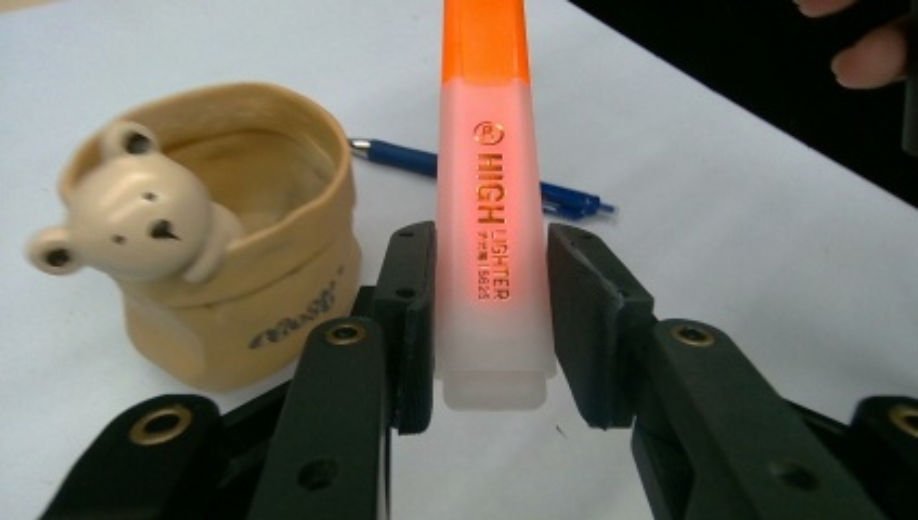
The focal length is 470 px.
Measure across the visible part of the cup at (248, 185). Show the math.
Physical size ≈ 9.9 cm
Edge pixels: (128, 334), (315, 104)
Size in pixels = √((315 - 128)² + (334 - 104)²) = 296 px
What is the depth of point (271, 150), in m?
0.17
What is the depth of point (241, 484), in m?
0.06
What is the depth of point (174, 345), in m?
0.14
